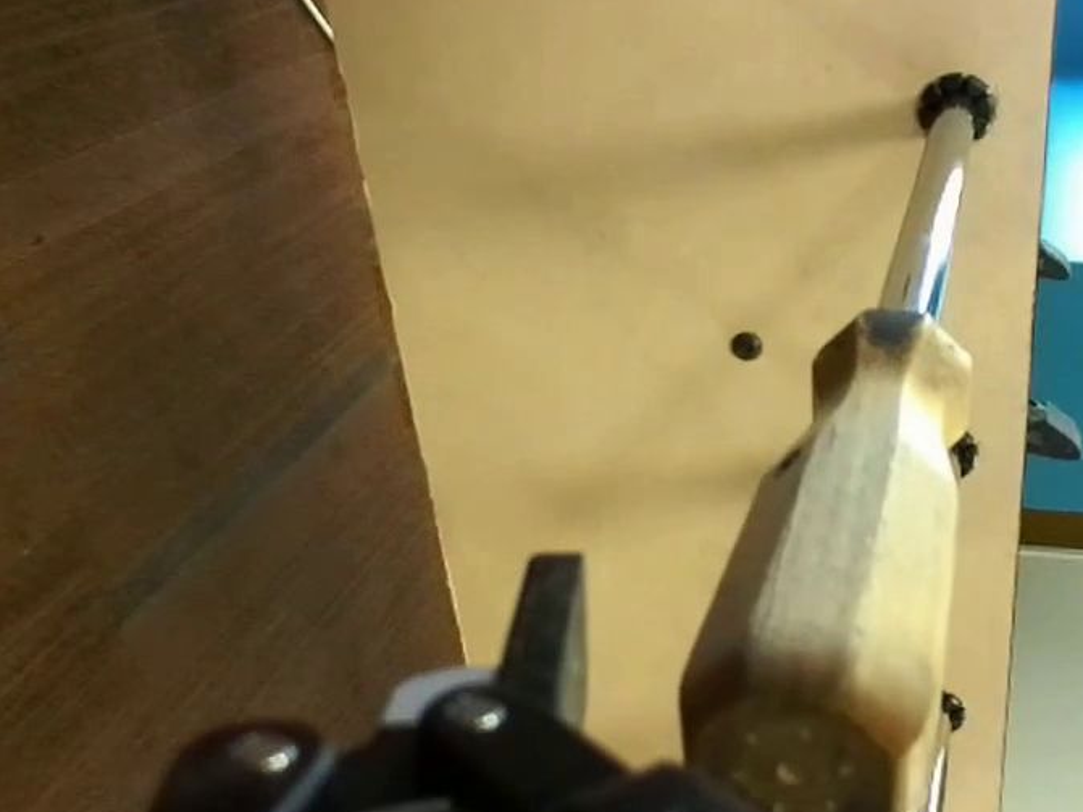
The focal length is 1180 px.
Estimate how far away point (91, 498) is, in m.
1.21
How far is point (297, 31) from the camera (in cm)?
150.4
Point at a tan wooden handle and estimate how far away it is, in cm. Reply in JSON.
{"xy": [809, 701], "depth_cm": 15.3}
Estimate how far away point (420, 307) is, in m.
0.57
